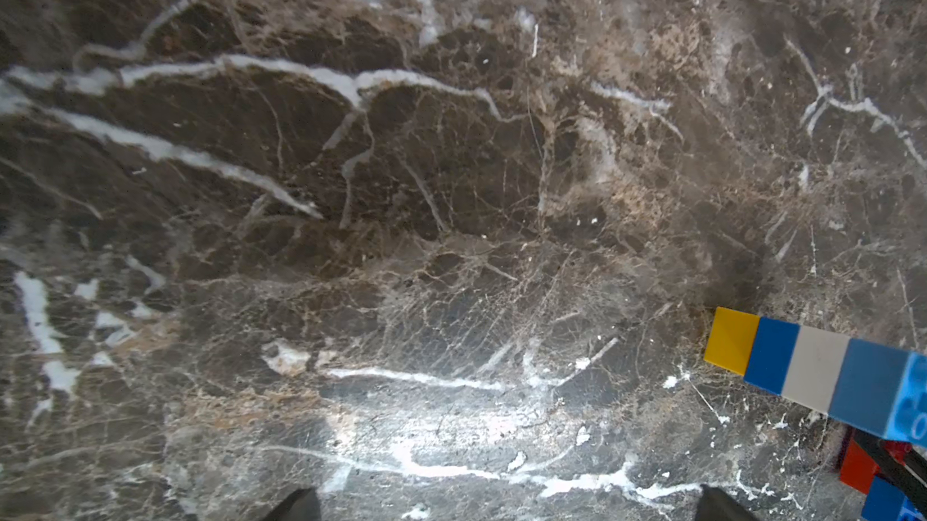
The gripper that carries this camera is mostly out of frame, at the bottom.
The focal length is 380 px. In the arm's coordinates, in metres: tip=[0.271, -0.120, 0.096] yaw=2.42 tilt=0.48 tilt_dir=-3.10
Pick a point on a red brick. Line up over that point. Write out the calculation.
Red brick: at (859, 465)
Going straight down, the gripper lands at: (440, 387)
Error right in the picture ≈ 0.336 m
Error up in the picture ≈ -0.105 m
Picture right, in the arm's axes = (cos(yaw), sin(yaw)) = (cos(2.42), sin(2.42)) = (-0.751, 0.661)
Picture up, in the arm's axes = (-sin(yaw), cos(yaw)) = (-0.661, -0.751)
Move = error right × picture right + error up × picture up = 0.336 × (-0.751, 0.661) + (-0.105) × (-0.661, -0.751) = (-0.183, 0.301) m
Target = tip + move = (0.271, -0.120) + (-0.183, 0.301) = (0.088, 0.181) m
Length of the move = √((-0.183)² + 0.301²) = 0.352 m
Lined up before moving (within 0.02 m)? 0.352 ≥ 0.02, so no
